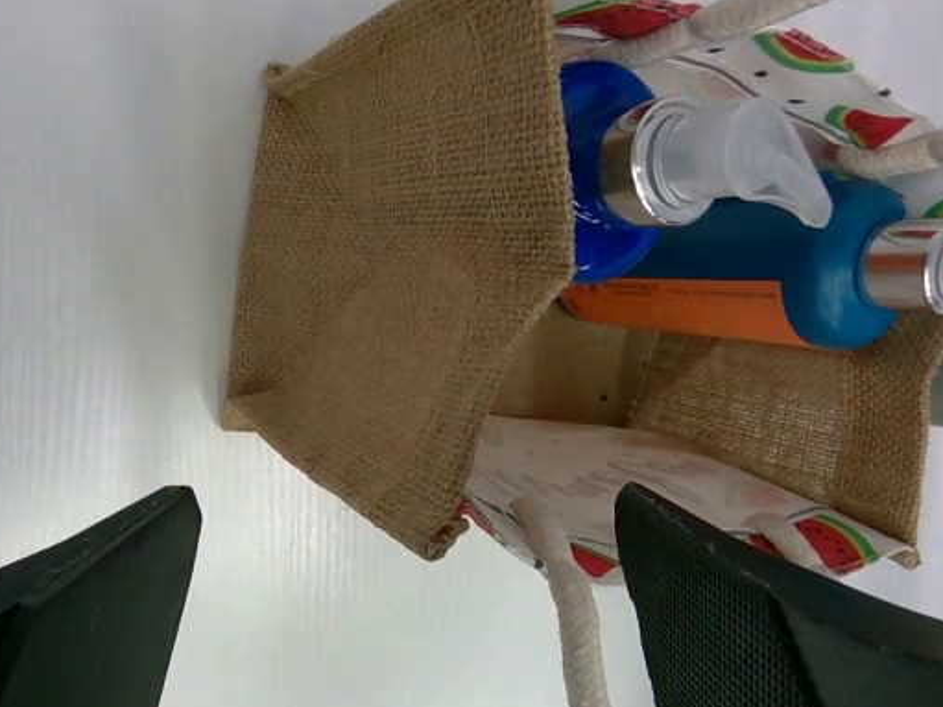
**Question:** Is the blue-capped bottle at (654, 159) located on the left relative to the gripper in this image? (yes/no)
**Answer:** no

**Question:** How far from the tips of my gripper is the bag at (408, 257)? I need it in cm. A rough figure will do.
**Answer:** about 9 centimeters

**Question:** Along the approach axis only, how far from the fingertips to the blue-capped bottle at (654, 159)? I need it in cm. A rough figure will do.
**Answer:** about 6 centimeters

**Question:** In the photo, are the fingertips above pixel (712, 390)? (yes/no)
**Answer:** no

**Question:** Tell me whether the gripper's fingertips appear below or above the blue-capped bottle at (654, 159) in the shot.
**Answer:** below

